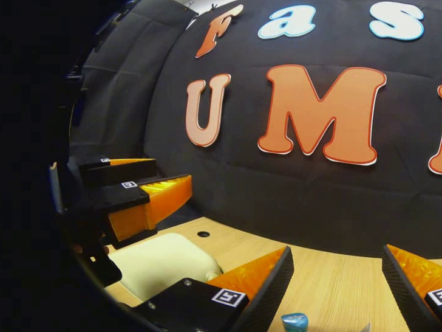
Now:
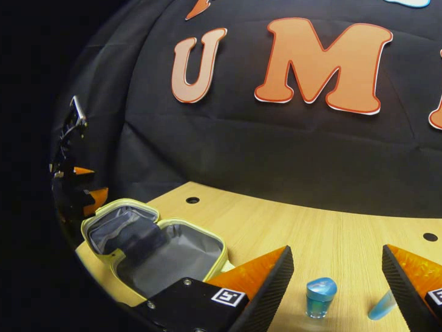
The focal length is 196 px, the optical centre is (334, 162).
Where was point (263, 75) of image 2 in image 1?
[265, 126]
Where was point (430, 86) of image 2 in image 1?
[428, 128]
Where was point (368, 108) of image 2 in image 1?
[365, 159]
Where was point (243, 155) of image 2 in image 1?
[250, 199]
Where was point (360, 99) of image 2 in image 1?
[357, 150]
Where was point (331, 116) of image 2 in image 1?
[329, 167]
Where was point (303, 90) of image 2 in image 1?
[302, 142]
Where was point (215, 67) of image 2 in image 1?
[222, 113]
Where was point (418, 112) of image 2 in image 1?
[417, 158]
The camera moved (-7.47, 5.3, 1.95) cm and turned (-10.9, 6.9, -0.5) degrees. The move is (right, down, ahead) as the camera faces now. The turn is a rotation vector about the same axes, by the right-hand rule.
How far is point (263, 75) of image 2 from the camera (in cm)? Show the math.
Same point in image 1: (265, 126)
Lens distortion: too large to triangulate
Depth ≈ 51.3 cm
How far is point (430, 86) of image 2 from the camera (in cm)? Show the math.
Same point in image 1: (428, 128)
Lens distortion: too large to triangulate
Depth ≈ 49.6 cm
